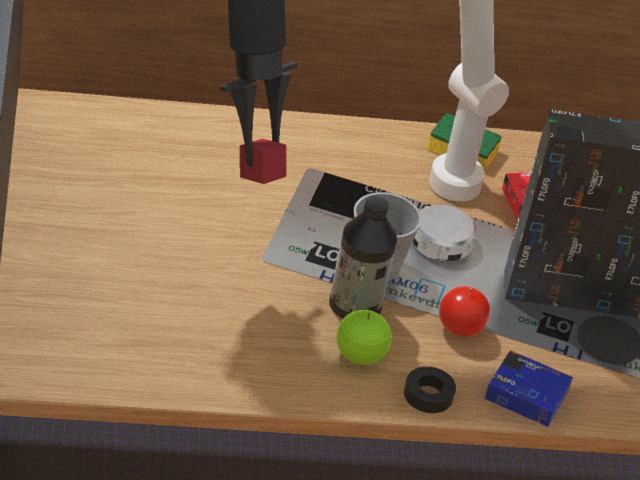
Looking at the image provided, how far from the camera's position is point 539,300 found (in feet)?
8.757

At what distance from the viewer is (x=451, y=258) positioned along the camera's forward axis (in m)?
2.702

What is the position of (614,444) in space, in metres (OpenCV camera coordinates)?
(0.369, 0.256, 2.513)

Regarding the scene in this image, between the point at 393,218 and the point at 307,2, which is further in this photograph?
the point at 307,2

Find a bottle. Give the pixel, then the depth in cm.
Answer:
[364, 260], 252.5 cm

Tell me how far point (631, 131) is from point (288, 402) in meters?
0.548

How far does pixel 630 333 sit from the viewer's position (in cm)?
264.9

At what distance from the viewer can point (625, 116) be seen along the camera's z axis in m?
3.180

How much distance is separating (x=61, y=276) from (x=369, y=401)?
43.2cm

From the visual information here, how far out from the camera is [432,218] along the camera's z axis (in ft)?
8.921

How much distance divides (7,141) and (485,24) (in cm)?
63.3

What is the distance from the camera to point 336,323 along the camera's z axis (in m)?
2.590

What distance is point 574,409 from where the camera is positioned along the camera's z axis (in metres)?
2.535

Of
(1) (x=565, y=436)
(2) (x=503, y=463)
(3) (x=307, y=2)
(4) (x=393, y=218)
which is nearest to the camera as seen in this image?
(1) (x=565, y=436)

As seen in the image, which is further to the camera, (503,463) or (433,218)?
(503,463)

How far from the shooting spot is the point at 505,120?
317.3cm

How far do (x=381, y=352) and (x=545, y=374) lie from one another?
0.693 ft

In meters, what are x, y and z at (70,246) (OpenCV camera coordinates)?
(-0.326, 0.009, 2.627)
